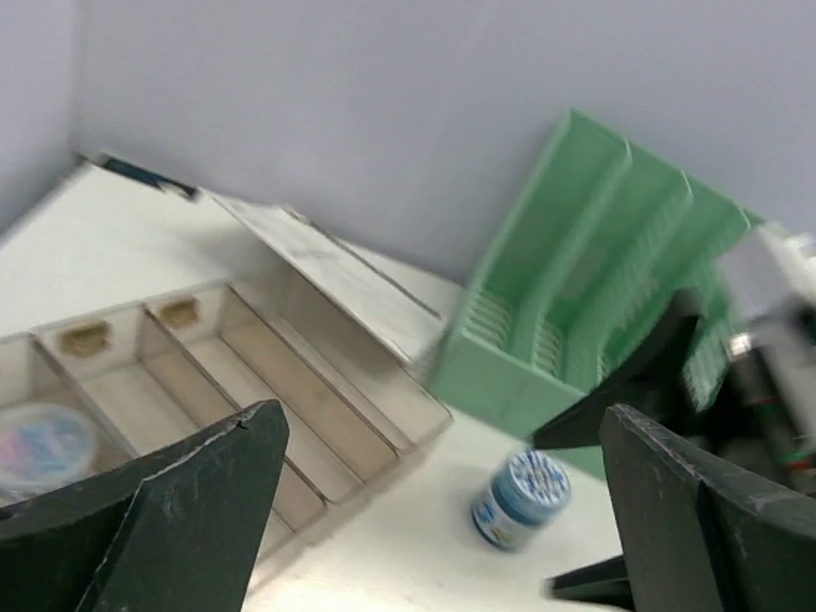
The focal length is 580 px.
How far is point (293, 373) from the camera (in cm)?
56.0
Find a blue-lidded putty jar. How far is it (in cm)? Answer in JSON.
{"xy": [529, 488], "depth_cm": 49.0}
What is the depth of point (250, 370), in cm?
53.9
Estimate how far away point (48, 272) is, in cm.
51.9
